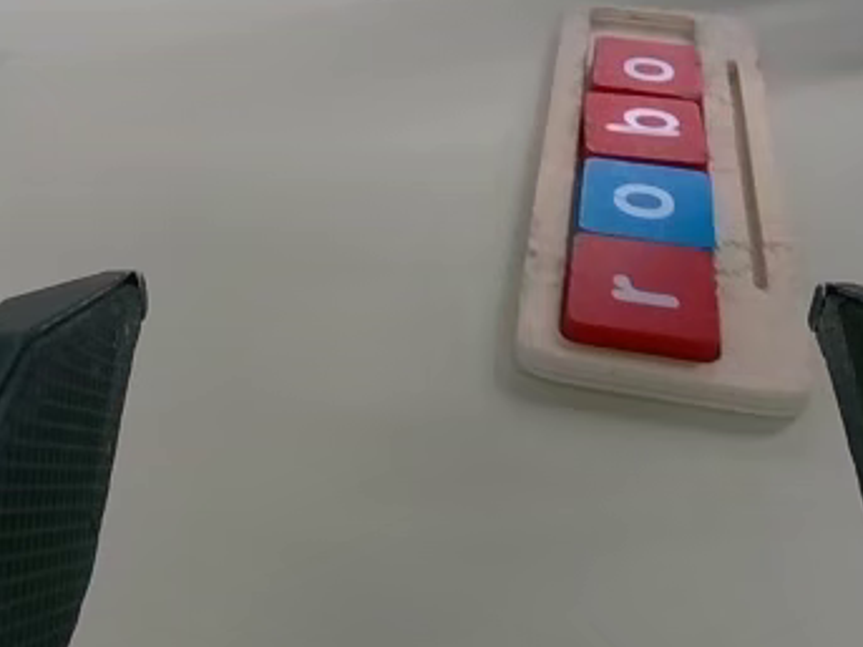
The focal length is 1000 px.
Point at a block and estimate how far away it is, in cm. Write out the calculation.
Position in the image: (645, 298)
Endpoints: (568, 287), (718, 308)
Size in pixels = √((718 − 568)² + (308 − 287)²) = 151 px
Actual size ≈ 3.0 cm
Distance = focal length × actual size / size in pixels = 1000 × 3.0 / 151 = 19.9 cm
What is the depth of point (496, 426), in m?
0.193
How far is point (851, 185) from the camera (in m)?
0.256
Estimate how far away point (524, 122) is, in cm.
27.5
